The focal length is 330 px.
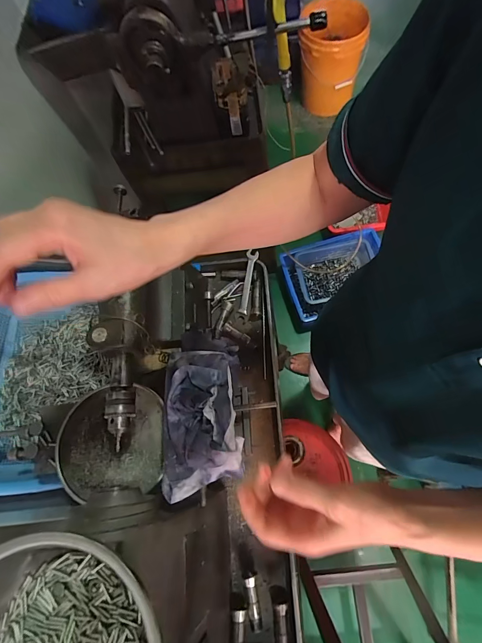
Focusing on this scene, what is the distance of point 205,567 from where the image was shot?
0.42 meters

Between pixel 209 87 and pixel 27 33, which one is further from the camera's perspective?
pixel 27 33

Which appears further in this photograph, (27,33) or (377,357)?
(27,33)

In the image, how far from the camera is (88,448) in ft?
1.44

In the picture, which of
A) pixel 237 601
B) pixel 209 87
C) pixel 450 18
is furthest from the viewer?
pixel 209 87

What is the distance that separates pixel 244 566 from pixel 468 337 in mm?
538

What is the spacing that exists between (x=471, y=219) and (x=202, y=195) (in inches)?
33.62

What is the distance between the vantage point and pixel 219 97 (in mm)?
727

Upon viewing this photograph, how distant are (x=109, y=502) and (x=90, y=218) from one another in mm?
275

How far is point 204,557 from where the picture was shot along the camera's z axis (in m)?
0.43

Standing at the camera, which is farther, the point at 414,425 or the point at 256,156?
the point at 256,156

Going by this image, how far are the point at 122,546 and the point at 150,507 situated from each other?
1.73 inches

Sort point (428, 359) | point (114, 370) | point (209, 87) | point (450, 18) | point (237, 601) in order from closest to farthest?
1. point (450, 18)
2. point (428, 359)
3. point (114, 370)
4. point (237, 601)
5. point (209, 87)

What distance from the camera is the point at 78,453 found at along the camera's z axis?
1.436 feet

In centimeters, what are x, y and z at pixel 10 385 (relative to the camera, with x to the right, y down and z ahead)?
(-39.6, 11.3, 61.6)

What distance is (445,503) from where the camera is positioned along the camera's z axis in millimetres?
253

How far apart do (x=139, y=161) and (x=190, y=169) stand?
0.12m

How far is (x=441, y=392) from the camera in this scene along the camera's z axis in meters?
0.23

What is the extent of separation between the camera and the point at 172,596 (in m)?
0.35

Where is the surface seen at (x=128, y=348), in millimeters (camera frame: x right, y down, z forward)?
(-132, 34, 413)

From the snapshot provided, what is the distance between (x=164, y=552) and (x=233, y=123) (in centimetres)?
82.7

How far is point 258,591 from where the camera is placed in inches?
19.68

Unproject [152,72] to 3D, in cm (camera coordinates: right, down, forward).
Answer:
(-14.9, -43.5, 60.3)
